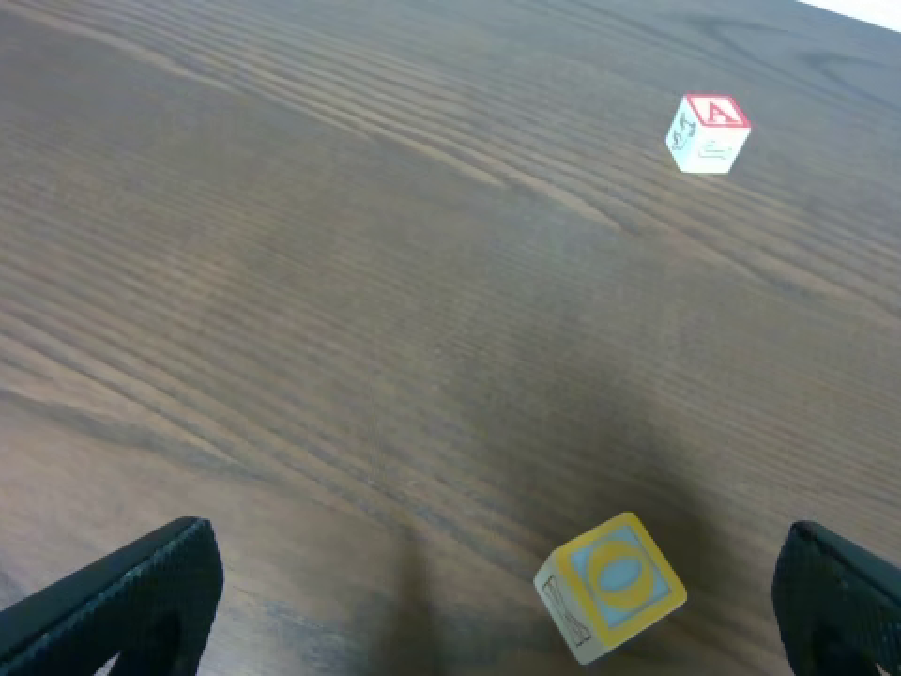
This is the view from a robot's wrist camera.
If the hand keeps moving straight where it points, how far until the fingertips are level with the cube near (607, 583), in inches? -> 2.1
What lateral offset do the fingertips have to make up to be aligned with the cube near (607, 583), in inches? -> right 1.3
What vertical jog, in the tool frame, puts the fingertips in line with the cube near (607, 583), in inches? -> down 2.5
